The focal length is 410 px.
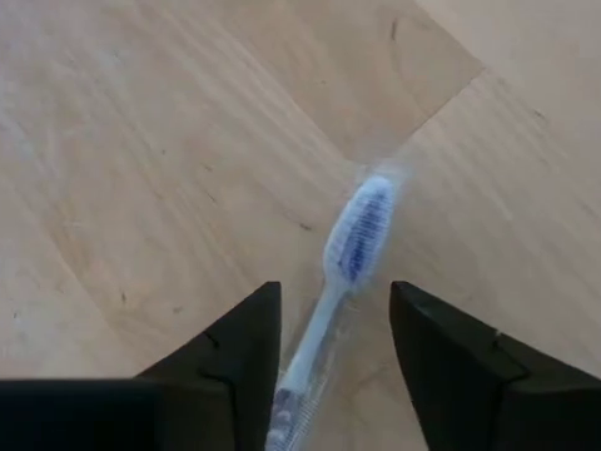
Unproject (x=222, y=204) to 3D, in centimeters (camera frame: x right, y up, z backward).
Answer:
(-2.5, 0.7, -12.9)

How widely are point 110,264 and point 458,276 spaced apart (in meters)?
0.110

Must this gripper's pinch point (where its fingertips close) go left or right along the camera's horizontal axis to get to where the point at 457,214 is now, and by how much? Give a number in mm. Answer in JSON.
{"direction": "right", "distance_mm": 36}

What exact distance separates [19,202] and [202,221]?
0.231 feet

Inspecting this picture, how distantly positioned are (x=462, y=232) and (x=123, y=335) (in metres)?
0.110

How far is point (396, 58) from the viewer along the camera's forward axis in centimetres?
12.4

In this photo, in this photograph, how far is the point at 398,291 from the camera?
99 millimetres

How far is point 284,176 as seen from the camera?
12.6cm

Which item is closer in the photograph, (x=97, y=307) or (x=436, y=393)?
(x=436, y=393)

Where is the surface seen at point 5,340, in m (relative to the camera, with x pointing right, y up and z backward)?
(-0.103, -0.040, -0.138)

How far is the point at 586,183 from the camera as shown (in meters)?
0.111

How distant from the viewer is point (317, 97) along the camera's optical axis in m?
0.127

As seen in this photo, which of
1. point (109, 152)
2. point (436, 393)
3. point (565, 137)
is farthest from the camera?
point (109, 152)

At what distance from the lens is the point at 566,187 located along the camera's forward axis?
112 mm

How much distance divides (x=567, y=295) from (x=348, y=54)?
0.308 feet

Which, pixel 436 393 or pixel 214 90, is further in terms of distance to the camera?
pixel 214 90

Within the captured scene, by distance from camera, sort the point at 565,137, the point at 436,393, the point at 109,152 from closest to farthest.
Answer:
the point at 436,393 → the point at 565,137 → the point at 109,152

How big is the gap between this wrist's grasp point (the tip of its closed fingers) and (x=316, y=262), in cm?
1.6

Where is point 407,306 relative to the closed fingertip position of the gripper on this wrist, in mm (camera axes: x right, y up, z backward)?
(15, 1, 18)

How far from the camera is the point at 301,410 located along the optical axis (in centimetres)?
11.8

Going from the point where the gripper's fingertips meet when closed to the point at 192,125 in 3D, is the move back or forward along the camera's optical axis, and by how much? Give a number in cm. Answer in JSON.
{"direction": "forward", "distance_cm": 2.4}

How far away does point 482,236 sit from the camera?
4.51 inches

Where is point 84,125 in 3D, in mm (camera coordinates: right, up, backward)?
(-76, 35, -141)

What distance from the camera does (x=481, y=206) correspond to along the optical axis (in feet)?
0.378

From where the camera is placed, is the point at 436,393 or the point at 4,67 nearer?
the point at 436,393

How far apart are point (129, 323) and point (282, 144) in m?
0.076
